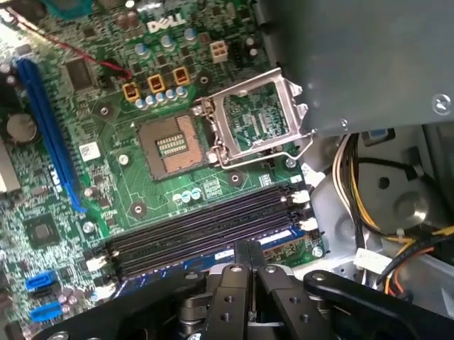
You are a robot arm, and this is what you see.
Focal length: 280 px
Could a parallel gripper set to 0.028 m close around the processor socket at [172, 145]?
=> No
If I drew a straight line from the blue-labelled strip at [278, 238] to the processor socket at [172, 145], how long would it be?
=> Approximately 0.098 m
